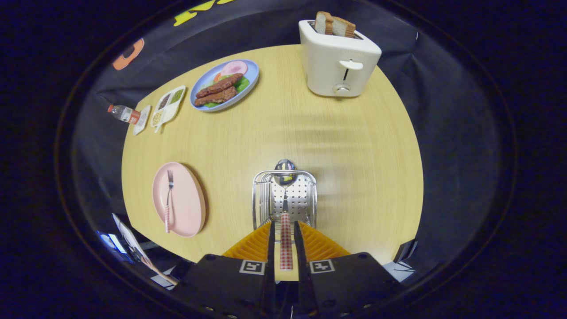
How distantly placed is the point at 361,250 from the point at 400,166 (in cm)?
23.2

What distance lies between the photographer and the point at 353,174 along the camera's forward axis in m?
0.254

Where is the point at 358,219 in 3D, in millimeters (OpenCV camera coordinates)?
(141, 130, 239)

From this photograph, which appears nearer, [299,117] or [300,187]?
[300,187]

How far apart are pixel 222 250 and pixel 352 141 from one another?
0.410 m

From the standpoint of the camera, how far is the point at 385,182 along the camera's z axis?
244 mm

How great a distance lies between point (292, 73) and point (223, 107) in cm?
20.1

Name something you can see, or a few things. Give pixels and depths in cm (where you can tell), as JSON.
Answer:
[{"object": "light wooden desk", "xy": [336, 146], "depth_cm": 26.5}, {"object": "white divided tray", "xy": [168, 105]}, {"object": "wire cutlery holder", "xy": [300, 198]}, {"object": "small bottle", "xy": [122, 114]}, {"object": "blue plate", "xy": [253, 73], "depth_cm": 29.5}, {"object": "white toaster", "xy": [339, 59]}]

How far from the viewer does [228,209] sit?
267mm

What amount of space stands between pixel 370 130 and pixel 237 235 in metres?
0.388

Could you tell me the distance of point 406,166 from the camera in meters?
0.242

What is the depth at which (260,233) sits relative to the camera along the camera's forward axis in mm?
110

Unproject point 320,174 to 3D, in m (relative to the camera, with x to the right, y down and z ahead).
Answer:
(0.061, 0.026, 0.261)

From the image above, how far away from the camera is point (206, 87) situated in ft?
0.905

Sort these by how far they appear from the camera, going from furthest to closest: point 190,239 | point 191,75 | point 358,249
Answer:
point 191,75
point 190,239
point 358,249

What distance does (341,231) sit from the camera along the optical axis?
0.238 metres

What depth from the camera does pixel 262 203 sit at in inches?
9.92

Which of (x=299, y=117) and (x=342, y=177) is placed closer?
(x=342, y=177)
